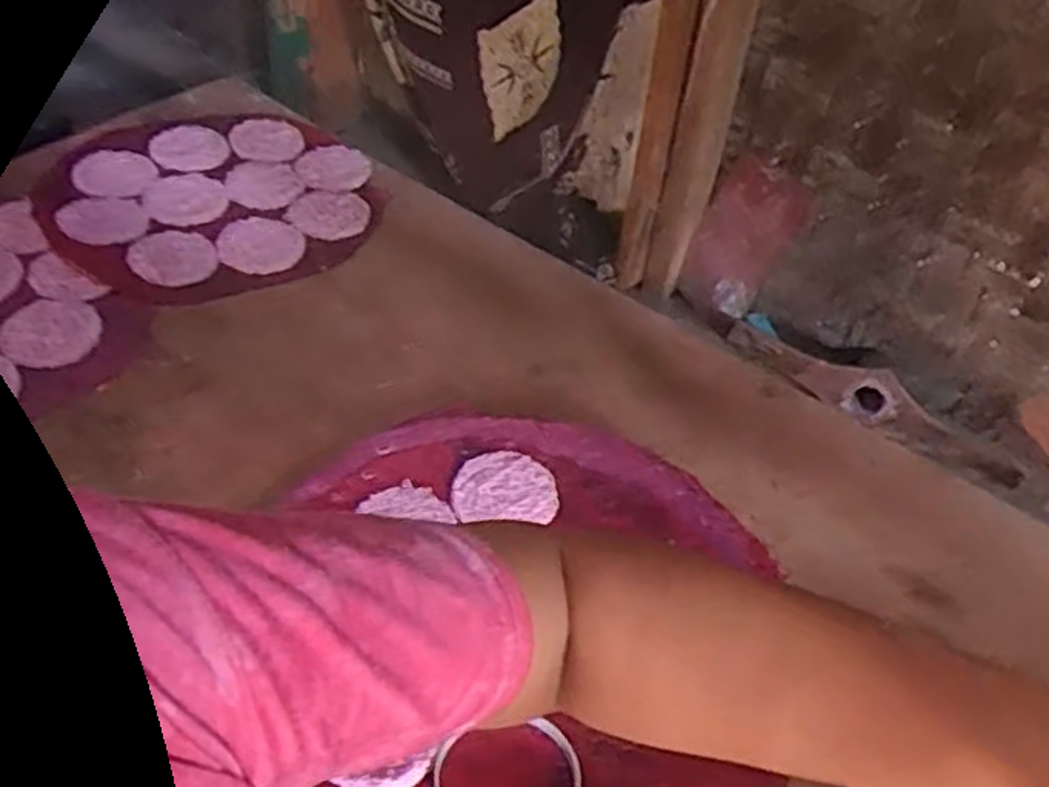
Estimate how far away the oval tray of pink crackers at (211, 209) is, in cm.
98.8
